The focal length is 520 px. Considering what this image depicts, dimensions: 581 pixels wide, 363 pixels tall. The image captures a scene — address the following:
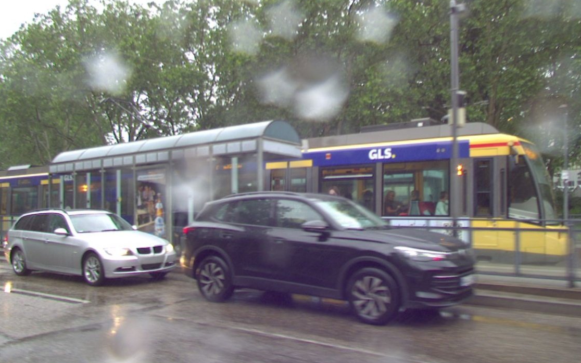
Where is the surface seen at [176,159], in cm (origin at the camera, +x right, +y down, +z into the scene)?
(-276, -50, 1248)

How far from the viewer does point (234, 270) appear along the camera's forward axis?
7.55 meters

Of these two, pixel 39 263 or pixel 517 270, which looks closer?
pixel 517 270

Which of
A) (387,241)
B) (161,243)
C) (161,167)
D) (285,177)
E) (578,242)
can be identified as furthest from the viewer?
(285,177)

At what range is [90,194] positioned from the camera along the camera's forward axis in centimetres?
1453

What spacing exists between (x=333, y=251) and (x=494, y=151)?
612 cm

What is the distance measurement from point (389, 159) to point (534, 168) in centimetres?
343

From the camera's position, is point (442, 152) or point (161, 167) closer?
point (442, 152)

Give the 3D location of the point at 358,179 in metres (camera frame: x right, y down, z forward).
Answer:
(1.68, -0.04, 12.80)

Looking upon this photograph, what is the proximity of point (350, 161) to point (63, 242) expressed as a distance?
22.3ft

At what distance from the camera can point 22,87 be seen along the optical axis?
4873cm

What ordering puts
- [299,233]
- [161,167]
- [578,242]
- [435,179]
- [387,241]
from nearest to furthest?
[387,241]
[299,233]
[578,242]
[435,179]
[161,167]

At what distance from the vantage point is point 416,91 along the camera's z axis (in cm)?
2905

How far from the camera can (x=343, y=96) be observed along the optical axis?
48691 millimetres

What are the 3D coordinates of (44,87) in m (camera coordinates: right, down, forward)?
(-23.26, -8.68, 48.74)

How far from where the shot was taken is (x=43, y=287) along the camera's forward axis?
980 centimetres

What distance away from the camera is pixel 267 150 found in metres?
11.2

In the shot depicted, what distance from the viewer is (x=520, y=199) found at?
12.8 meters

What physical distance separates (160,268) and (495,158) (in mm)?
7280

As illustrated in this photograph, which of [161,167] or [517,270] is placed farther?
[161,167]

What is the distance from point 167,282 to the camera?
32.9 feet

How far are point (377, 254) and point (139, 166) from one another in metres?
8.87

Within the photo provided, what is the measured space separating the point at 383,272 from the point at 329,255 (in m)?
0.78
